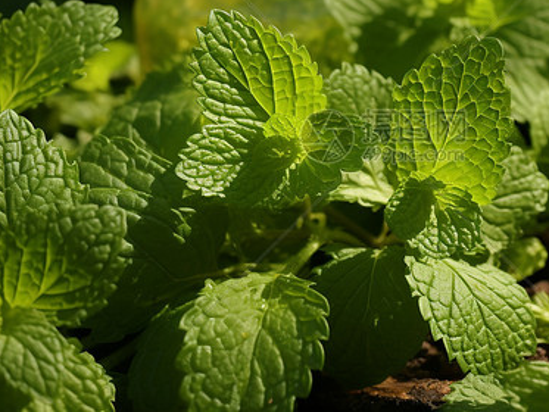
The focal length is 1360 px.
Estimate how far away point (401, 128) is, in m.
0.318
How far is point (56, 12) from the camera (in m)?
0.343
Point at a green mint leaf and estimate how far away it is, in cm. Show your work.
Position in the image: (149, 233)
Edges: (133, 141), (159, 308)
Apparent size = √((159 − 133)² + (308 − 141)²) = 169 px
Real size ≈ 3.9 cm
Distance = focal length × real size / apparent size = 1360 × 3.9 / 169 = 31.4 cm
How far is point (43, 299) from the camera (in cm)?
29.4
